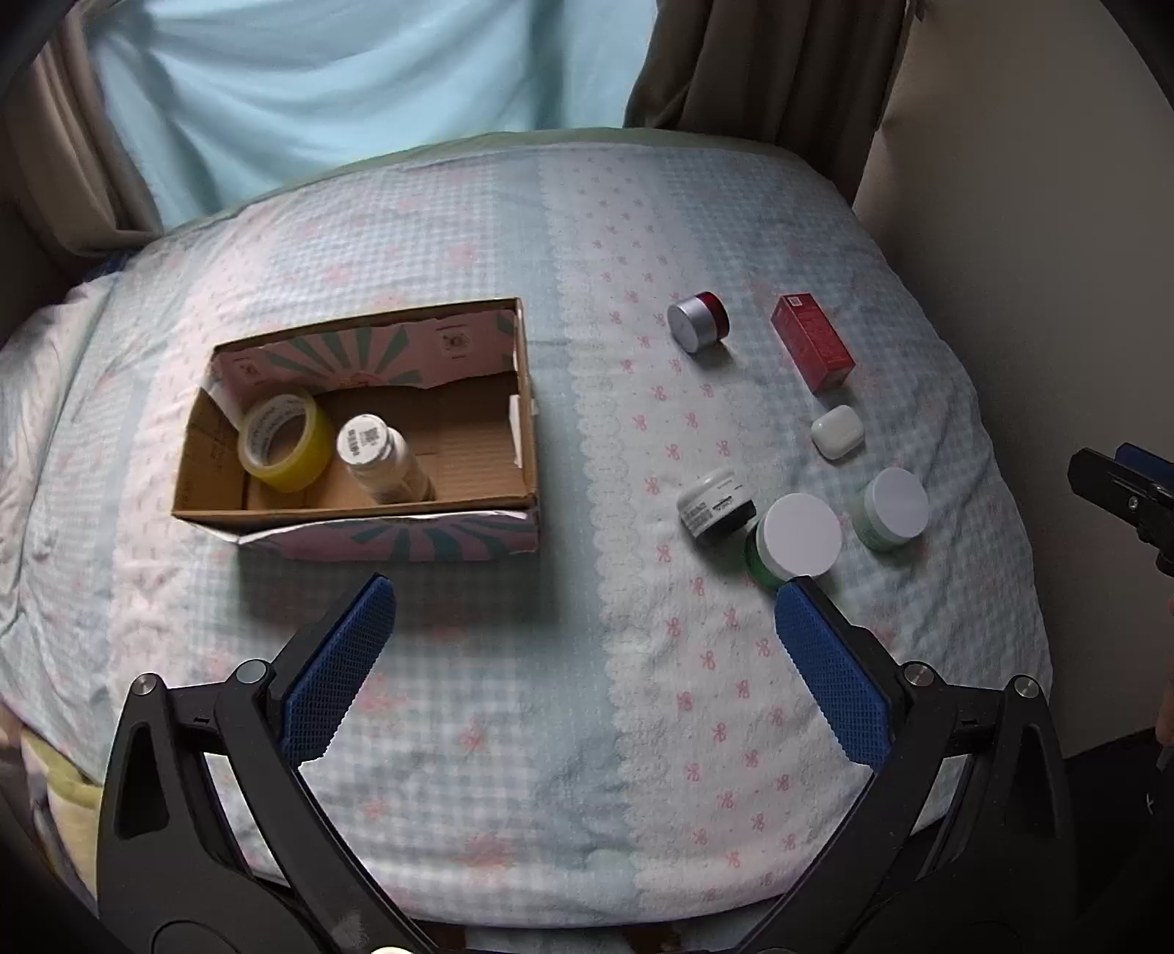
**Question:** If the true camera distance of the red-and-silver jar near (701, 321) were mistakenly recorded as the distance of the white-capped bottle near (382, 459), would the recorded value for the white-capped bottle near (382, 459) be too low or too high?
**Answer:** too high

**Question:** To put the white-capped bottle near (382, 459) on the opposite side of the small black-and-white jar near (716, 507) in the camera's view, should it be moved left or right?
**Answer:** right

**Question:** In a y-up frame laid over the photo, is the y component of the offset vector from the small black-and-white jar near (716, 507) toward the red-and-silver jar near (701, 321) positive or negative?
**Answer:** positive

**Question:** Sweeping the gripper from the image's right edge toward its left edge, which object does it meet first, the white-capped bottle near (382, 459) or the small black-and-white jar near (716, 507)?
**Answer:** the small black-and-white jar

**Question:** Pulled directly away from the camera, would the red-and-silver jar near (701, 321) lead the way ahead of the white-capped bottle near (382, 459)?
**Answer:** yes

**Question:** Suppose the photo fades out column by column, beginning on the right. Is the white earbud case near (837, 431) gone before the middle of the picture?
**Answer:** yes

